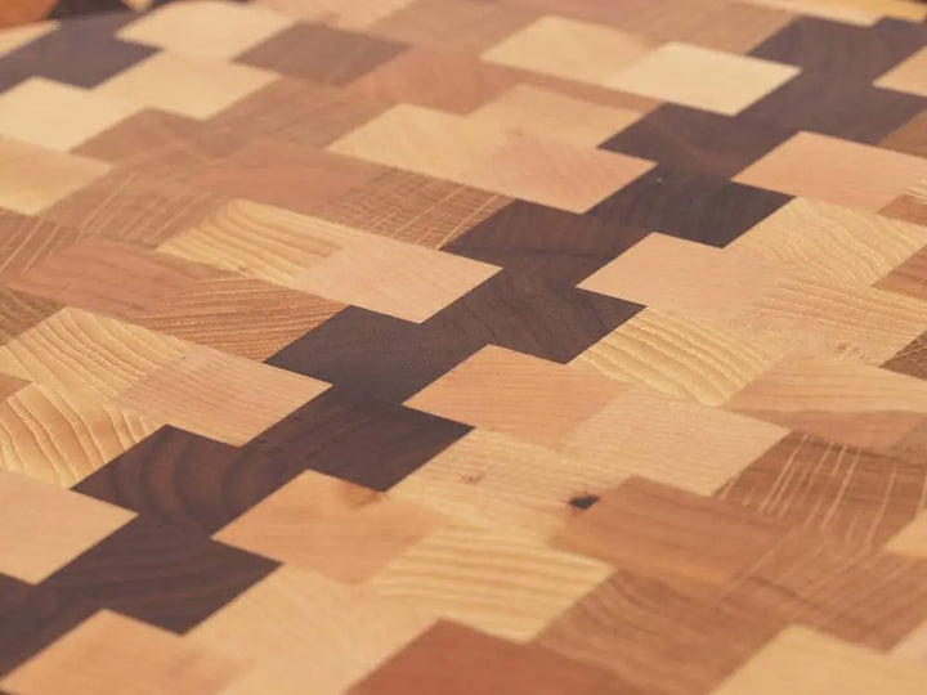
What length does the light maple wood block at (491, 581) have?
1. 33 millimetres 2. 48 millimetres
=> 2.
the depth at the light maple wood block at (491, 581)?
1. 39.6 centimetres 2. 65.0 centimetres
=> 2.
